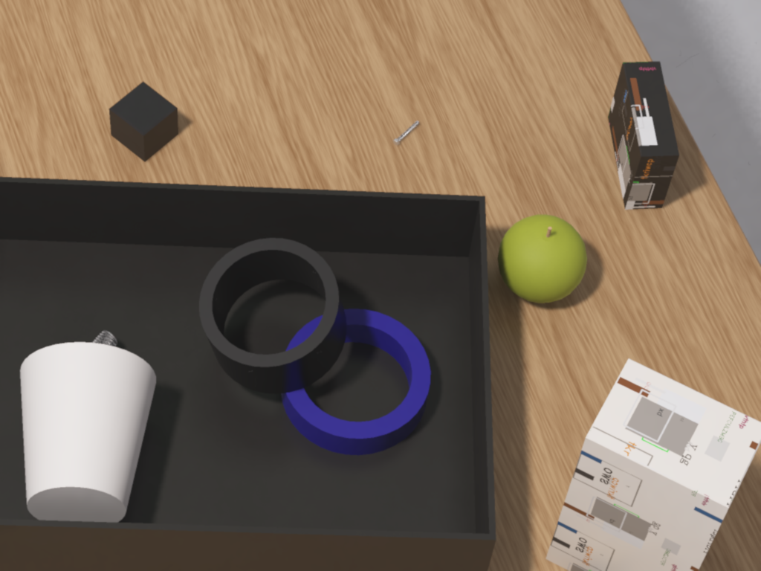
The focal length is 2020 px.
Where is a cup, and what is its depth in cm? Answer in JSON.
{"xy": [83, 429], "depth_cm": 126.8}
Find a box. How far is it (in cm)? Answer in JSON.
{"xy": [652, 478], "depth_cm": 118.5}
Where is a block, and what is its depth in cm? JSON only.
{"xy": [143, 121], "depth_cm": 145.7}
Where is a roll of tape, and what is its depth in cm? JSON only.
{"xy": [377, 429], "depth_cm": 134.6}
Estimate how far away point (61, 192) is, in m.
1.384
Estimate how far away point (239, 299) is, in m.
1.420
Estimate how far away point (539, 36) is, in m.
1.570
